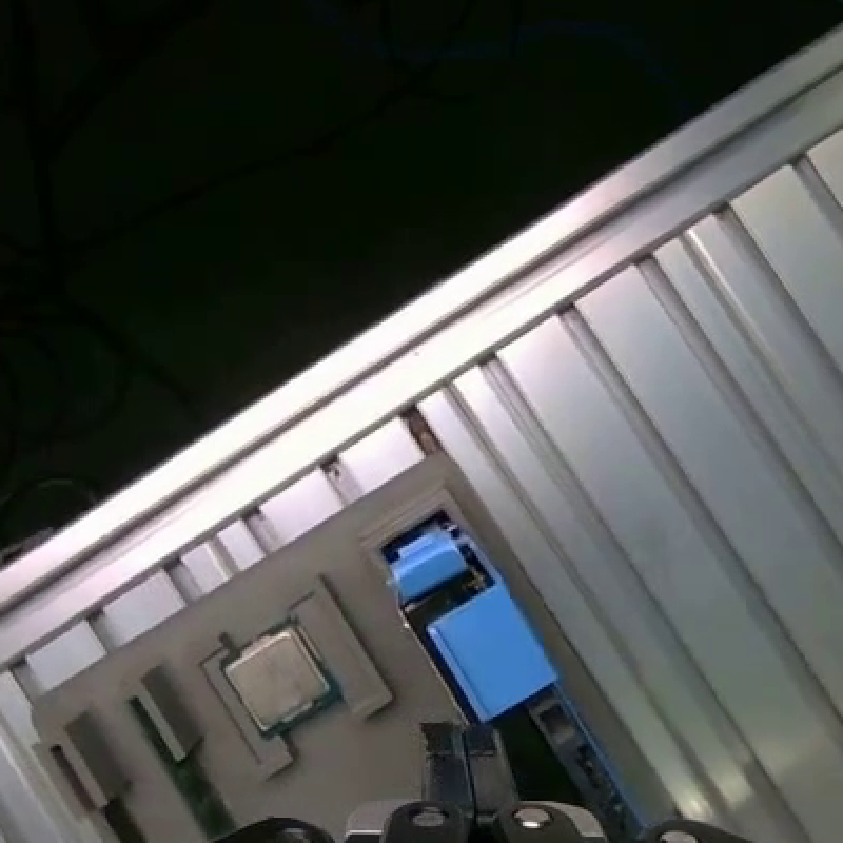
Question: Guess how far the processor chip is from the lens.
Answer: around 33.1 centimetres

Question: How wide is the processor chip, for grasping purposes?
Answer: around 3.4 centimetres

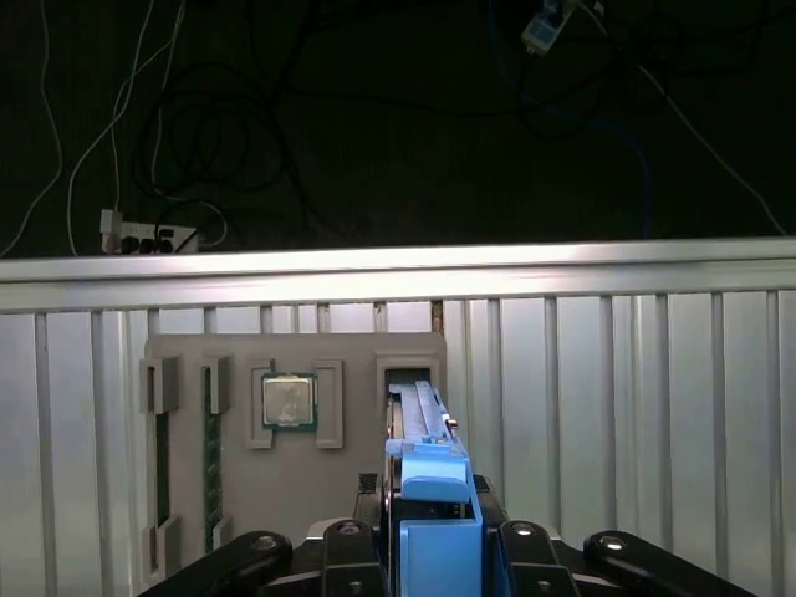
Question: Guess how far the processor chip is from the lens.
Answer: around 32.4 centimetres

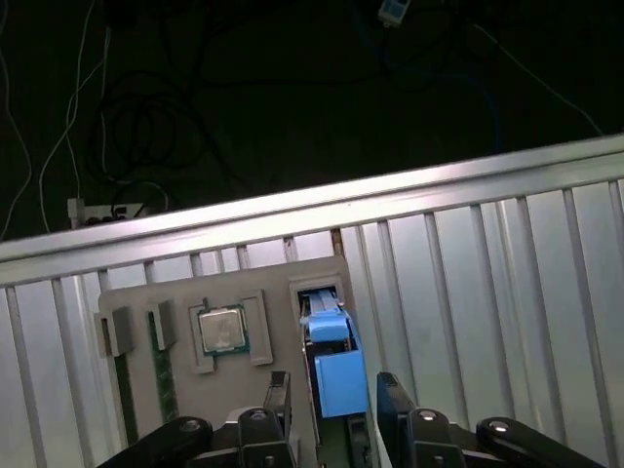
Question: Guess how far the processor chip is from the lens.
Answer: around 30.2 centimetres

